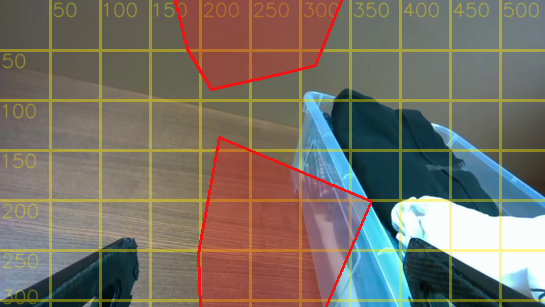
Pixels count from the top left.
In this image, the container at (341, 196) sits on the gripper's right.
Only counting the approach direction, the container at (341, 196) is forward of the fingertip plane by 136 mm.
